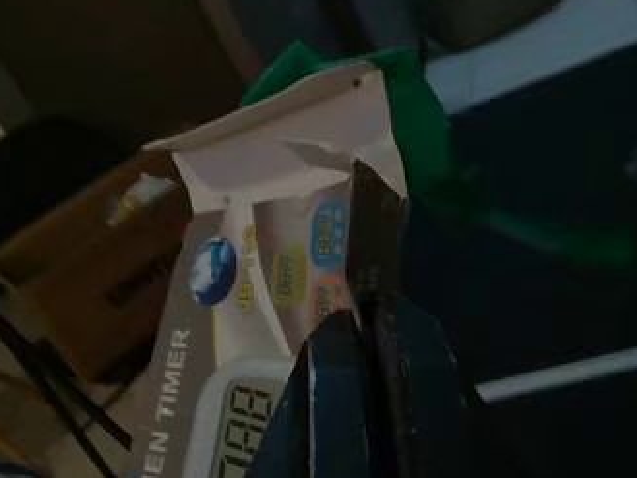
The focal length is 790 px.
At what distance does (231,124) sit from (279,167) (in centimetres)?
3.2

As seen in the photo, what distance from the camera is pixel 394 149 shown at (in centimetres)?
13.9

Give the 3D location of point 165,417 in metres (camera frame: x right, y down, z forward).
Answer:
(-0.030, 0.035, 0.158)

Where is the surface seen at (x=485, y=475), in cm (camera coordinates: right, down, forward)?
(1.4, 2.0, 7.0)

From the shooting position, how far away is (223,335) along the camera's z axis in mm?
153

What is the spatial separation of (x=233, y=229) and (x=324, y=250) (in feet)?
0.10

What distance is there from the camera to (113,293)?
1069 millimetres

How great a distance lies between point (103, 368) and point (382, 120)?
1.01 meters

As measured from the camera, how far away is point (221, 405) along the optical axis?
0.15 m

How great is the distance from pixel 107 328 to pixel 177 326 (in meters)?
0.95

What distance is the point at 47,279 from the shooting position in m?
1.02

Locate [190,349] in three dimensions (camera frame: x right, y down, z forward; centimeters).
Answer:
(-2.6, 2.2, 16.0)

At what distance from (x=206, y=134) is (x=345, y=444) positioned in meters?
0.10

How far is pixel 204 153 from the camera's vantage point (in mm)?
170

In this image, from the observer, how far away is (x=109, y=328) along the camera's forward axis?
107.6 centimetres

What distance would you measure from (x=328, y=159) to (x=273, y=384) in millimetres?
42

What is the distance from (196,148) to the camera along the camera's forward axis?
17.1cm

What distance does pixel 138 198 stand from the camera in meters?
1.18
